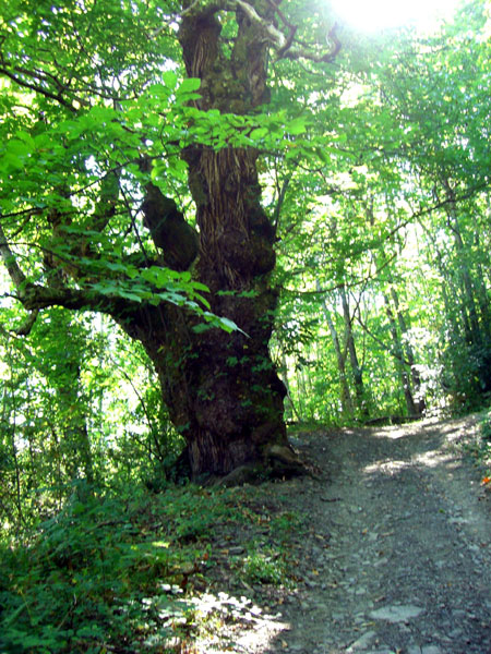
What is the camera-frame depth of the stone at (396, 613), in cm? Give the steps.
Edge pixels: (369, 614), (422, 611)
Physical span parallel to the image plane ≈ 36.1 cm
Span in pixels = √((422 − 369)² + (614 − 611)²) = 53 px
Focal length ≈ 460 px
Distance = focal length × physical span / span in pixels = 460 × 36.1 / 53 = 313.3 cm
